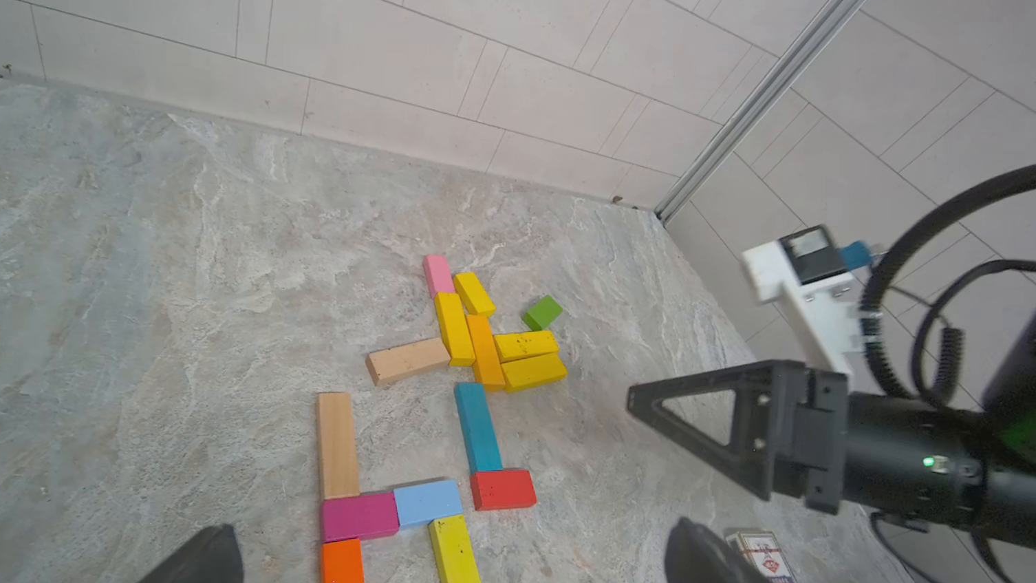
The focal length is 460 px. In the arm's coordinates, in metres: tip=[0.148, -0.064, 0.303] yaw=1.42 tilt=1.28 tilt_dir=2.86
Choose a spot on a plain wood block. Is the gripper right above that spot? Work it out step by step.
Plain wood block: at (339, 467)
Spot straight below the gripper: below the picture
Gap right in the picture ≈ 0.015 m
Gap up in the picture ≈ 0.134 m
Picture right, in the arm's axes = (cos(yaw), sin(yaw)) = (cos(1.42), sin(1.42)) = (0.150, 0.989)
Picture up, in the arm's axes = (-sin(yaw), cos(yaw)) = (-0.989, 0.150)
Move = gap right × picture right + gap up × picture up = 0.015 × (0.150, 0.989) + 0.134 × (-0.989, 0.150) = (-0.130, 0.035) m
New position = tip + move = (0.148, -0.064) + (-0.130, 0.035) = (0.018, -0.029) m
Distance to move = √((-0.130)² + 0.035²) = 0.135 m
Lined up (within 0.02 m)? 0.135 ≥ 0.02, so no
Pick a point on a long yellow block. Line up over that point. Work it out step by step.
Long yellow block: at (454, 329)
Spot straight below the gripper: below the picture
Gap right in the picture ≈ 0.116 m
Gap up in the picture ≈ 0.300 m
Picture right, in the arm's axes = (cos(yaw), sin(yaw)) = (cos(1.42), sin(1.42)) = (0.150, 0.989)
Picture up, in the arm's axes = (-sin(yaw), cos(yaw)) = (-0.989, 0.150)
Move = gap right × picture right + gap up × picture up = 0.116 × (0.150, 0.989) + 0.300 × (-0.989, 0.150) = (-0.279, 0.160) m
New position = tip + move = (0.148, -0.064) + (-0.279, 0.160) = (-0.131, 0.096) m
Distance to move = √((-0.279)² + 0.160²) = 0.322 m
Already lined up (within 0.02 m)? 0.322 ≥ 0.02, so no
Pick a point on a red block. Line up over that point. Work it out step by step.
Red block: at (504, 489)
Spot straight below the gripper: below the picture
Gap right in the picture ≈ 0.167 m
Gap up in the picture ≈ 0.141 m
Picture right, in the arm's axes = (cos(yaw), sin(yaw)) = (cos(1.42), sin(1.42)) = (0.150, 0.989)
Picture up, in the arm's axes = (-sin(yaw), cos(yaw)) = (-0.989, 0.150)
Move = gap right × picture right + gap up × picture up = 0.167 × (0.150, 0.989) + 0.141 × (-0.989, 0.150) = (-0.114, 0.186) m
New position = tip + move = (0.148, -0.064) + (-0.114, 0.186) = (0.034, 0.122) m
Distance to move = √((-0.114)² + 0.186²) = 0.218 m
Already lined up (within 0.02 m)? 0.218 ≥ 0.02, so no
